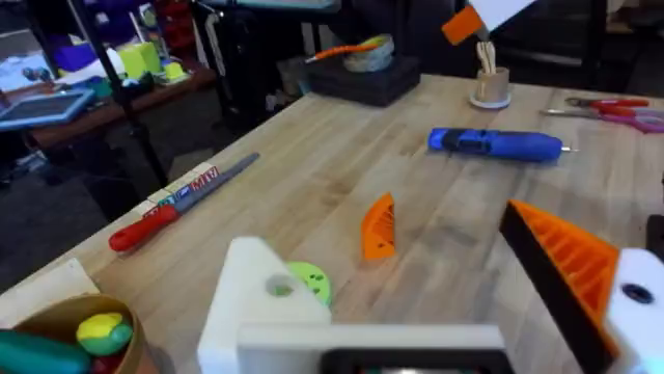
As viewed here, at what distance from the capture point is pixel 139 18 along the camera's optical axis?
1.705 meters

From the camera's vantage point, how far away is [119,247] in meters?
0.540

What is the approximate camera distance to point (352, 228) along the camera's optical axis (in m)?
0.543

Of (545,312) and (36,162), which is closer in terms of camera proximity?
(545,312)

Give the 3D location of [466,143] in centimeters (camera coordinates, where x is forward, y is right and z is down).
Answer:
(63.9, 23.2, -7.9)

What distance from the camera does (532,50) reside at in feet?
5.087

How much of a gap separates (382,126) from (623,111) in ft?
1.426

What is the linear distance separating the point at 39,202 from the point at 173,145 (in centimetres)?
87.8

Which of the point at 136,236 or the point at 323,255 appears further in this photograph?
the point at 136,236

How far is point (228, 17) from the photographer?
1.962 m

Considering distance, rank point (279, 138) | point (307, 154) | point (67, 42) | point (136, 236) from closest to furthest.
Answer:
point (136, 236) → point (307, 154) → point (279, 138) → point (67, 42)

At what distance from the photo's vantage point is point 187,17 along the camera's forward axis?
12.662 feet

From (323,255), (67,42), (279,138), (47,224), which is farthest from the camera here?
(47,224)

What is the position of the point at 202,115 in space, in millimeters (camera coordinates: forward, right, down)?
(3144, -1051, -624)

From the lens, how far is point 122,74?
154.8 cm

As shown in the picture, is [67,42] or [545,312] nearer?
[545,312]

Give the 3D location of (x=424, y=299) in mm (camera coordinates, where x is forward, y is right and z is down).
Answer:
(431, 109, 124)

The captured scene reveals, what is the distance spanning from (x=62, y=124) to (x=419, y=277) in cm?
135.6

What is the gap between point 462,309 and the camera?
415mm

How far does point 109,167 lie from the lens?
4.836 ft

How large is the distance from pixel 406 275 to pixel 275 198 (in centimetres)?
26.1

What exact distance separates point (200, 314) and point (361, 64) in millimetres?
640

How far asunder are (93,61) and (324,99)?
1.356 meters
